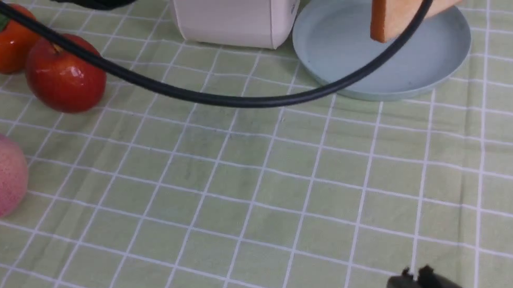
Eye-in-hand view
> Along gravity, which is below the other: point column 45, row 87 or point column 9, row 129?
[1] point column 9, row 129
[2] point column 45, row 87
[1] point column 9, row 129
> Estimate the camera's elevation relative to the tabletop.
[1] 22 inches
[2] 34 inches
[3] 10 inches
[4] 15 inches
[4] 15 inches
